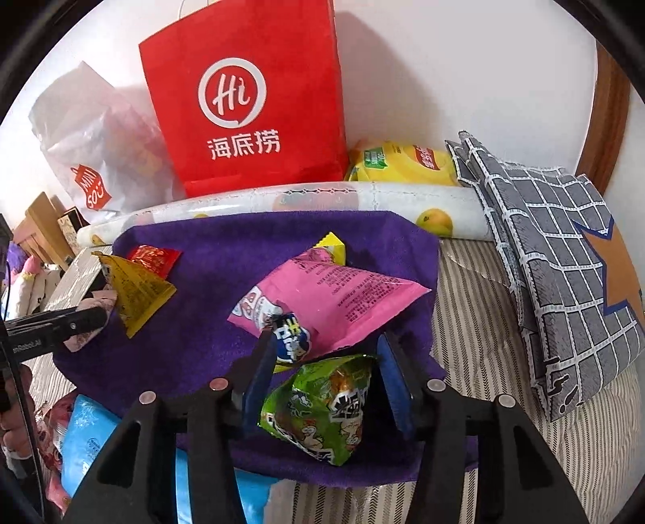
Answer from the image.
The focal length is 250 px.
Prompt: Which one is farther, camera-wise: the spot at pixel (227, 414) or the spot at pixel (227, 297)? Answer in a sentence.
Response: That would be the spot at pixel (227, 297).

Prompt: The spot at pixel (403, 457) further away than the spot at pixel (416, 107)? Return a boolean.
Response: False

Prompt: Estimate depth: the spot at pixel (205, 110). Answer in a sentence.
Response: That's 20.8 centimetres.

